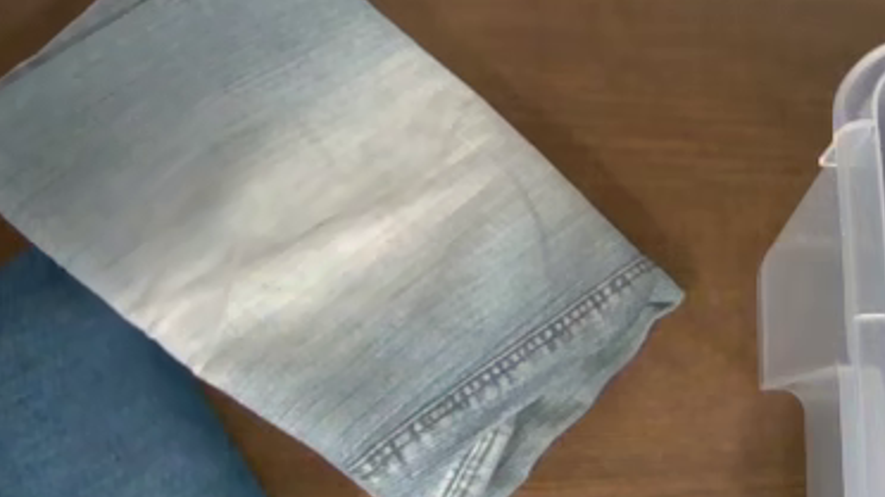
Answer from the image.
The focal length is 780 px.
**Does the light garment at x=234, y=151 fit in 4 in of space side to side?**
no

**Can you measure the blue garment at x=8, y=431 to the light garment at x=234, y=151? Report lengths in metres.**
0.128 m

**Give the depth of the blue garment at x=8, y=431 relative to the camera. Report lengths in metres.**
0.269 m

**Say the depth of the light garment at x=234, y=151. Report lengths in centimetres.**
30.1 cm

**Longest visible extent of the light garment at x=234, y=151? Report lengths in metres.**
0.251 m

